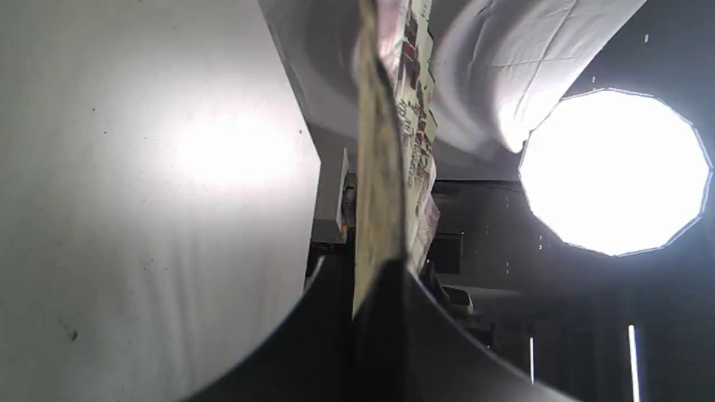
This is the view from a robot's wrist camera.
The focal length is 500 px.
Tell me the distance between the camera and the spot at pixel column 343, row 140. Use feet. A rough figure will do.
10ft
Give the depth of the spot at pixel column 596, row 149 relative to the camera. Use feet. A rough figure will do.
9ft
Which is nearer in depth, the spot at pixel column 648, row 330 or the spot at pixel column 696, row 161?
the spot at pixel column 696, row 161
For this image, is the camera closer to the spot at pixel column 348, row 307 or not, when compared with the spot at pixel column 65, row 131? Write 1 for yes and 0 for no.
1
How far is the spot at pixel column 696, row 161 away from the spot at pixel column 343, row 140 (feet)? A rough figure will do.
6ft
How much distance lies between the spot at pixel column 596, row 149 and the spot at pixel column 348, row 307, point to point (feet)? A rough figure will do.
10ft
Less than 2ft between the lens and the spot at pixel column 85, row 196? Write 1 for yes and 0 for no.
1
